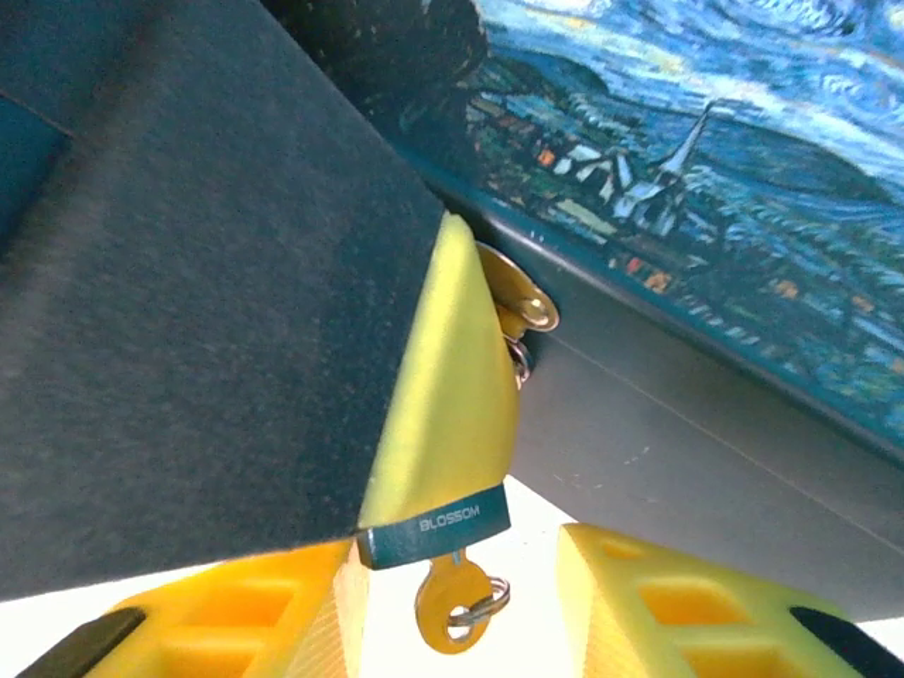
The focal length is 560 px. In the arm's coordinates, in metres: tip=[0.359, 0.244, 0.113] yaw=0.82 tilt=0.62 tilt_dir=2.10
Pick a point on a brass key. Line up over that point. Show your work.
Brass key: at (455, 601)
Where the gripper would land: (462, 550)
Gap right in the picture ≈ -0.002 m
Gap up in the picture ≈ -0.007 m
Picture right, in the arm's axes = (cos(yaw), sin(yaw)) = (cos(0.82), sin(0.82)) = (0.682, 0.731)
Picture up, in the arm's axes = (-sin(yaw), cos(yaw)) = (-0.731, 0.682)
Move = gap right * picture right + gap up * picture up = -0.002 * (0.682, 0.731) + (-0.007) * (-0.731, 0.682) = (0.004, -0.006) m
Target = tip + move = (0.359, 0.244) + (0.004, -0.006) = (0.363, 0.238) m
Distance to move = sqrt(0.004^2 + (-0.006)^2) = 0.007 m
Already lined up (within 0.02 m)? 0.007 < 0.02, so yes
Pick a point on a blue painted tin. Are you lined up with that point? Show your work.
Blue painted tin: at (678, 170)
Where the gripper would land: (462, 550)
Gap right in the picture ≈ 0.029 m
Gap up in the picture ≈ 0.058 m
Picture right, in the arm's axes = (cos(yaw), sin(yaw)) = (cos(0.82), sin(0.82)) = (0.682, 0.731)
Picture up, in the arm's axes = (-sin(yaw), cos(yaw)) = (-0.731, 0.682)
Move = gap right * picture right + gap up * picture up = 0.029 * (0.682, 0.731) + 0.058 * (-0.731, 0.682) = (-0.023, 0.061) m
Target = tip + move = (0.359, 0.244) + (-0.023, 0.061) = (0.336, 0.305) m
Distance to move = sqrt((-0.023)^2 + 0.061^2) = 0.065 m
Lined up (within 0.02 m)? 0.065 >= 0.02, so no
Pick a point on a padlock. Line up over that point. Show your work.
Padlock: at (431, 530)
Where the gripper would land: (462, 550)
Gap right in the picture ≈ -0.008 m
Gap up in the picture ≈ 0.007 m
Picture right, in the arm's axes = (cos(yaw), sin(yaw)) = (cos(0.82), sin(0.82)) = (0.682, 0.731)
Picture up, in the arm's axes = (-sin(yaw), cos(yaw)) = (-0.731, 0.682)
Move = gap right * picture right + gap up * picture up = -0.008 * (0.682, 0.731) + 0.007 * (-0.731, 0.682) = (-0.011, -0.001) m
Target = tip + move = (0.359, 0.244) + (-0.011, -0.001) = (0.348, 0.243) m
Distance to move = sqrt((-0.011)^2 + (-0.001)^2) = 0.011 m
Already lined up (within 0.02 m)? 0.011 < 0.02, so yes
